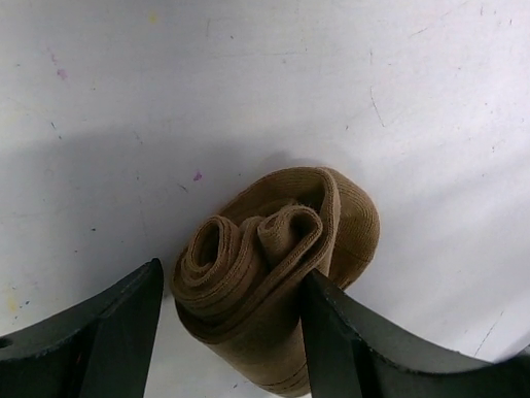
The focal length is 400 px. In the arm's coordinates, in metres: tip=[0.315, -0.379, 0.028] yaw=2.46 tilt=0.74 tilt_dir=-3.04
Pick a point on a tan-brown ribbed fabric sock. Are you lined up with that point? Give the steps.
Tan-brown ribbed fabric sock: pixel (303, 220)
Where the gripper would land if lowered straight down: (229, 273)
Error right in the image ≈ 0.019 m
Error up in the image ≈ 0.022 m
Image right, in the arm's axes = (cos(yaw), sin(yaw)) = (cos(2.46), sin(2.46)) = (-0.777, 0.630)
Image up, in the arm's axes = (-sin(yaw), cos(yaw)) = (-0.630, -0.777)
Move = error right × image right + error up × image up = 0.019 × (-0.777, 0.630) + 0.022 × (-0.630, -0.777) = (-0.029, -0.005) m
Target = tip + move = (0.315, -0.379) + (-0.029, -0.005) = (0.286, -0.384) m
Length of the move = √((-0.029)² + (-0.005)²) = 0.029 m
Lined up (within 0.02 m)? 0.029 ≥ 0.02, so no
